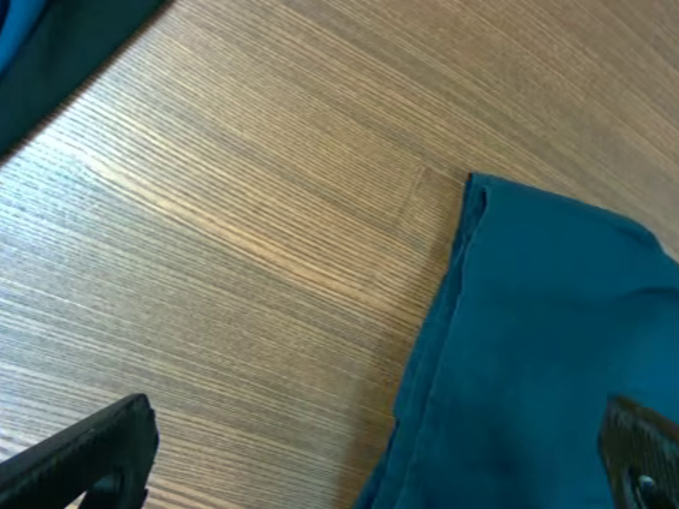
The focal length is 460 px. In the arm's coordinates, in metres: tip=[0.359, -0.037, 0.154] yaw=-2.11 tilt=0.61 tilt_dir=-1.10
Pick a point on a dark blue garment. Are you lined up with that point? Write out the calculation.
Dark blue garment: pixel (573, 320)
Going straight down, the gripper lands at: (271, 330)
Gap right in the image ≈ 0.207 m
Gap up in the image ≈ 0.001 m
Image right, in the arm's axes = (cos(yaw), sin(yaw)) = (cos(-2.11), sin(-2.11)) = (-0.513, -0.858)
Image up, in the arm's axes = (-sin(yaw), cos(yaw)) = (0.858, -0.513)
Move = gap right × image right + gap up × image up = 0.207 × (-0.513, -0.858) + 0.001 × (0.858, -0.513) = (-0.105, -0.178) m
New position = tip + move = (0.359, -0.037) + (-0.105, -0.178) = (0.254, -0.215) m
Length of the move = √((-0.105)² + (-0.178)²) = 0.207 m
Lined up (within 0.02 m)? 0.207 ≥ 0.02, so no
